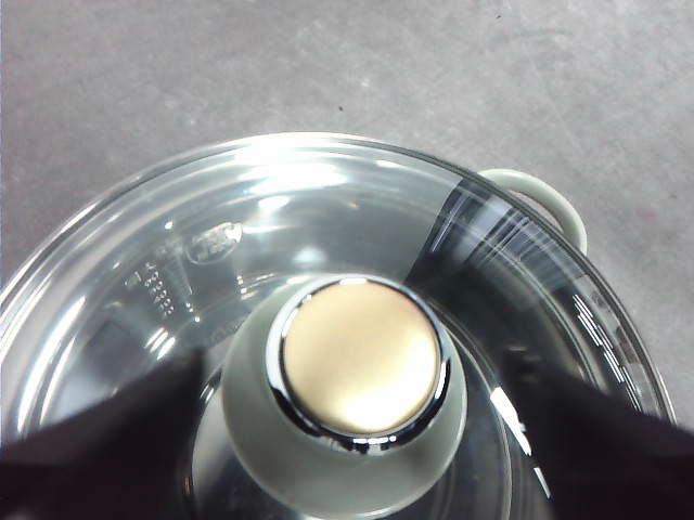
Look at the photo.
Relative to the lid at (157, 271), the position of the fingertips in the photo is lower.
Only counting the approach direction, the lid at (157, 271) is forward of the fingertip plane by 3.1 inches.
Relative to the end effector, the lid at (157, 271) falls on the left.
